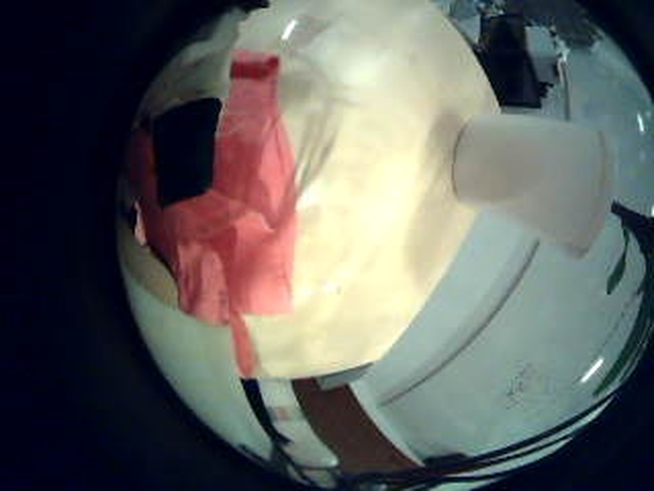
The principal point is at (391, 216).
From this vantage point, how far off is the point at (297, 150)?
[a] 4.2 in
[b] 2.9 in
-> a
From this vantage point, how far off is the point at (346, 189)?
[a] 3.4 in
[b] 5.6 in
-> b
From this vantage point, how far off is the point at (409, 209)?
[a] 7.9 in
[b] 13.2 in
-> a
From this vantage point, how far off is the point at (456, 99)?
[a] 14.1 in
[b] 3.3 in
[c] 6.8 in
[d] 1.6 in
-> c
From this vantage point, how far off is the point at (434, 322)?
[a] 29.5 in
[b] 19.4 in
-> a
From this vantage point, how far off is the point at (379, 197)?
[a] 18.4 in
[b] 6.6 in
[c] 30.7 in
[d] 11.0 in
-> b
